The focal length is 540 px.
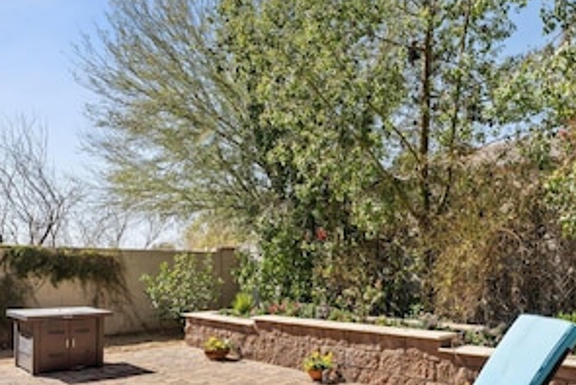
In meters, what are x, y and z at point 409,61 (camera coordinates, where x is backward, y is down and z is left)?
(-7.68, -1.75, -1.70)

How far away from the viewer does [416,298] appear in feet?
23.3

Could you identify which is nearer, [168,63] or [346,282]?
[346,282]

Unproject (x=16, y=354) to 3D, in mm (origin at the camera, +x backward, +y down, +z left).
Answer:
(-7904, 2382, 3902)

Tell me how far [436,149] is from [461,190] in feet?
2.57

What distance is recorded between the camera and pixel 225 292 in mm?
12278

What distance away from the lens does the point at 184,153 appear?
11217 millimetres

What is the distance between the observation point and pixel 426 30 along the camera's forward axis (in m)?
7.37

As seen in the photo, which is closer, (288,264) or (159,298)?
(288,264)

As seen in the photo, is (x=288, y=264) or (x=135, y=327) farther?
(x=135, y=327)

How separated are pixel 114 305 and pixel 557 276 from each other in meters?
8.99

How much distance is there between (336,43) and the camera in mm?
7715

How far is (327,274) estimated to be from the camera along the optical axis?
778cm

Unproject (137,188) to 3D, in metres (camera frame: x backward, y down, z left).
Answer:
(-11.60, 0.00, 3.05)

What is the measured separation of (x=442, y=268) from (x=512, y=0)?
334 centimetres

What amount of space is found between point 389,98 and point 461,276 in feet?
8.55

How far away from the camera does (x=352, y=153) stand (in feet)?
24.3

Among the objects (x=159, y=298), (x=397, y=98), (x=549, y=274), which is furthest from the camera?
(x=159, y=298)

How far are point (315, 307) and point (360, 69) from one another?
3.39 m

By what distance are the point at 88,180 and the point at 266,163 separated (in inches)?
174

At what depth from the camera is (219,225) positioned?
39.9 ft

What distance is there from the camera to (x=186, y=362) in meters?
7.88

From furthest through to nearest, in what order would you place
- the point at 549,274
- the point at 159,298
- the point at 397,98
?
the point at 159,298 → the point at 397,98 → the point at 549,274
